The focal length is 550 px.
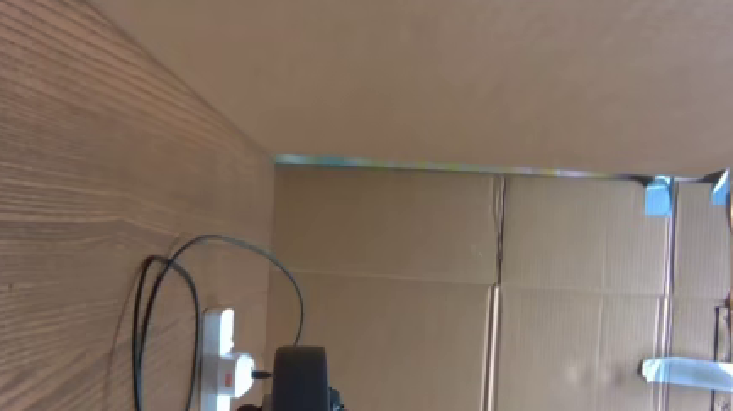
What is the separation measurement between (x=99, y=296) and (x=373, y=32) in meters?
0.304

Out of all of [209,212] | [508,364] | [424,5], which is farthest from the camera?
[508,364]

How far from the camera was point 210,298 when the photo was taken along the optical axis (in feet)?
2.283

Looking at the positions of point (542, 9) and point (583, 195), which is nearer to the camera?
point (542, 9)

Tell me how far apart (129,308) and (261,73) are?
0.867 ft

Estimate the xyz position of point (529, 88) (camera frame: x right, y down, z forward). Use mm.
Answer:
(163, -118, 590)

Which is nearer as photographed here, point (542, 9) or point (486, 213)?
point (542, 9)

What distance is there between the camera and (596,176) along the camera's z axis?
3.541 ft

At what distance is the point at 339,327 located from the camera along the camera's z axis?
107.1cm

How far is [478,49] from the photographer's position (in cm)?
48.8

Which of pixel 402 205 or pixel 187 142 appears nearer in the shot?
pixel 187 142

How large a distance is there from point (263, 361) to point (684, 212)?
830 millimetres

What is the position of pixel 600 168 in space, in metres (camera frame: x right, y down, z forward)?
(0.407, -0.063, 1.023)

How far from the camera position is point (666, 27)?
0.435 meters

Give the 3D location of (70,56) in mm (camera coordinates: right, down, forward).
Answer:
(-204, -103, 364)

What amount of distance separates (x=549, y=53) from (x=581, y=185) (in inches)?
25.23

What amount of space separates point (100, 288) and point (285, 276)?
67.3cm

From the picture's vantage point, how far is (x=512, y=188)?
3.557ft

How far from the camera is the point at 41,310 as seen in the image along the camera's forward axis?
13.13 inches

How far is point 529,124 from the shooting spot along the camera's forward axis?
2.402 ft

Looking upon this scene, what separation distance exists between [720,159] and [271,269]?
2.522ft

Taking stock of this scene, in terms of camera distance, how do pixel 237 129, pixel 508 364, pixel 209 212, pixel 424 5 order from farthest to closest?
1. pixel 508 364
2. pixel 237 129
3. pixel 209 212
4. pixel 424 5

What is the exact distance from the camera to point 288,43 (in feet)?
1.561
